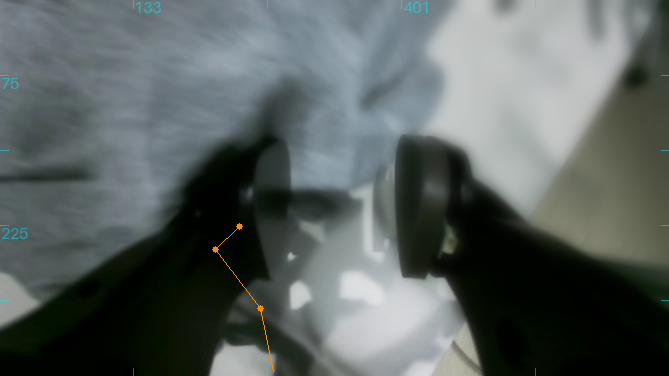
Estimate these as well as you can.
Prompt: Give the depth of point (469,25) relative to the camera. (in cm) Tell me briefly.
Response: Depth: 20.1 cm.

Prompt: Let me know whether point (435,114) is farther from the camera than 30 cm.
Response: no

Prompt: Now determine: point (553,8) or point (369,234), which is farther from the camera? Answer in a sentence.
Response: Point (553,8), it's more distant.

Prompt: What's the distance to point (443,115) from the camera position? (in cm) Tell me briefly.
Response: About 19.5 cm.

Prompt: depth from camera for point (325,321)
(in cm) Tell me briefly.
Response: 17.8 cm.

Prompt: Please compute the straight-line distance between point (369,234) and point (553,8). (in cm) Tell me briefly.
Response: 20.0 cm or so.

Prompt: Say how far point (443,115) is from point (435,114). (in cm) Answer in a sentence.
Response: That's roughly 0.6 cm.

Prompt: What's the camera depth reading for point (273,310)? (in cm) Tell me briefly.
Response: About 17.6 cm.

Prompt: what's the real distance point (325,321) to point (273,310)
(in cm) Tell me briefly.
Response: About 2.9 cm apart.

